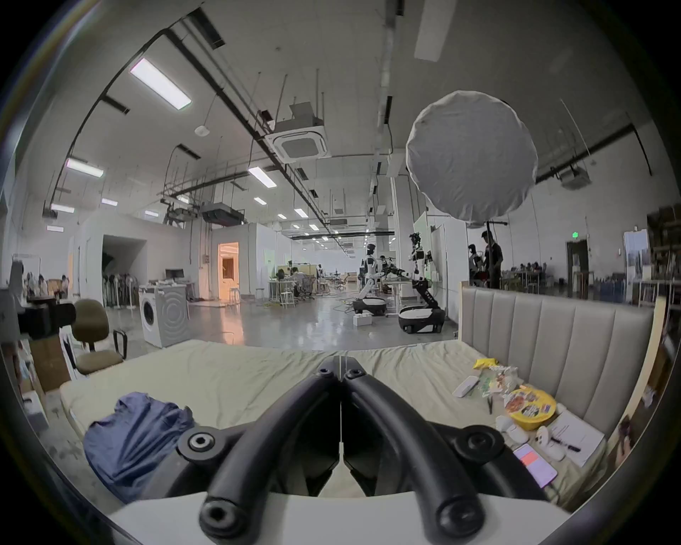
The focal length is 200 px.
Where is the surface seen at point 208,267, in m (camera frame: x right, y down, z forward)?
(-5.328, -0.214, 6.987)

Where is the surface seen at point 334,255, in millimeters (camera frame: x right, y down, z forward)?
(-237, -669, 7719)

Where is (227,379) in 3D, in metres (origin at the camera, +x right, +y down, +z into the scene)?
(-0.516, 0.484, 0.741)

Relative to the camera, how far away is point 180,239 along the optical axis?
20.261 ft

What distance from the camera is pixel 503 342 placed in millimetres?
683

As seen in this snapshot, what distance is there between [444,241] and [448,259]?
0.363 m

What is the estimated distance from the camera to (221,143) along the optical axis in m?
4.753

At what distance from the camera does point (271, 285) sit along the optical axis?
7153 mm

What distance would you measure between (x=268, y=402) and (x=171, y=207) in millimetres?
8327

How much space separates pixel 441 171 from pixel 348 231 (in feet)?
23.606

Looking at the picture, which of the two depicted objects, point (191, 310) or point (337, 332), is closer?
point (337, 332)

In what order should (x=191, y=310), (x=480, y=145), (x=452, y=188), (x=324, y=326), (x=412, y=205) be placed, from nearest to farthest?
1. (x=480, y=145)
2. (x=452, y=188)
3. (x=324, y=326)
4. (x=191, y=310)
5. (x=412, y=205)

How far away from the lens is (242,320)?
4.042 metres

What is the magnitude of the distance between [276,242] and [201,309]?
162.89 inches

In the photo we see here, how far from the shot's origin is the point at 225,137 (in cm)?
451.2

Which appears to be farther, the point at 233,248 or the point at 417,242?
the point at 233,248

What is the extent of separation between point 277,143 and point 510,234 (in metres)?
8.594

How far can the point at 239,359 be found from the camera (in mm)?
971

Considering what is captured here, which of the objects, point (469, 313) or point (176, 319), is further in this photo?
point (176, 319)

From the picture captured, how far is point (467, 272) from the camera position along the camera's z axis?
245.1 centimetres

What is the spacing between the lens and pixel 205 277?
22.354 feet

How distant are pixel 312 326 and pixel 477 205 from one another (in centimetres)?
332.1

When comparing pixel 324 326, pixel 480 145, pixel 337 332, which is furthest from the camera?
pixel 324 326
